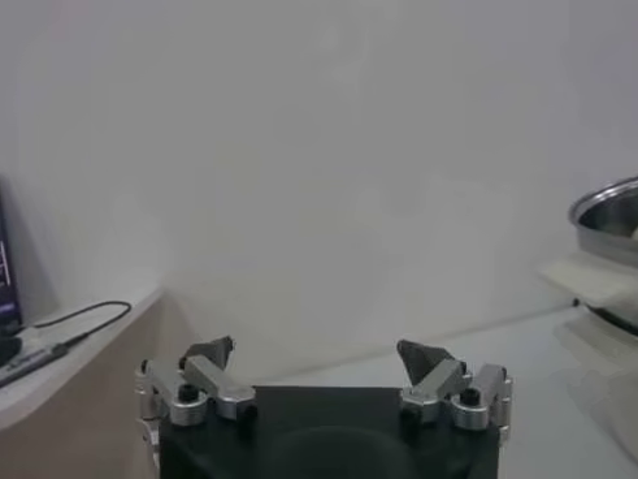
In camera coordinates, the point at column 169, row 93 has a depth of 63 centimeters.
The range from the camera to the point at column 532, row 225 is 64 centimeters.
Along the camera's viewing axis, the point at column 231, row 163 is 64 centimeters out.
The depth offset of the point at column 381, row 154 relative to the point at column 511, row 452 is 21 centimeters.
The scene depth at the point at column 370, row 154 is 63 centimeters.
The point at column 489, row 139 sits 62 centimeters from the camera.
